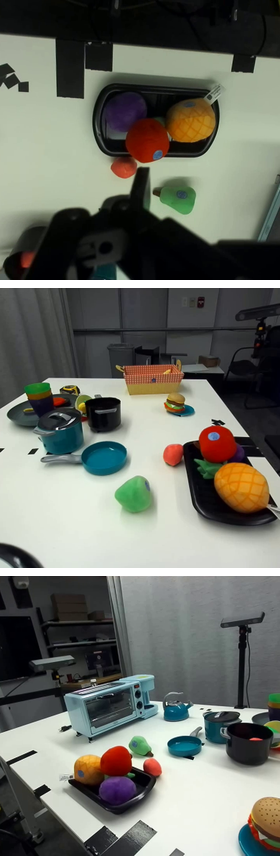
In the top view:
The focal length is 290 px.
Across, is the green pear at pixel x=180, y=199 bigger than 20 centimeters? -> no
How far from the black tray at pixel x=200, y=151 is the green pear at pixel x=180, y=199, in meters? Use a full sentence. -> The direct distance between the green pear at pixel x=180, y=199 and the black tray at pixel x=200, y=151 works out to 0.117 meters.
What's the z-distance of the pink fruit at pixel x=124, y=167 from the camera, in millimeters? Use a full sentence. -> From where the picture was taken, the pink fruit at pixel x=124, y=167 is about 587 millimeters away.
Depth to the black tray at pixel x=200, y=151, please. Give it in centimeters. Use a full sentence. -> In this image, the depth of the black tray at pixel x=200, y=151 is roughly 63.0 centimeters.
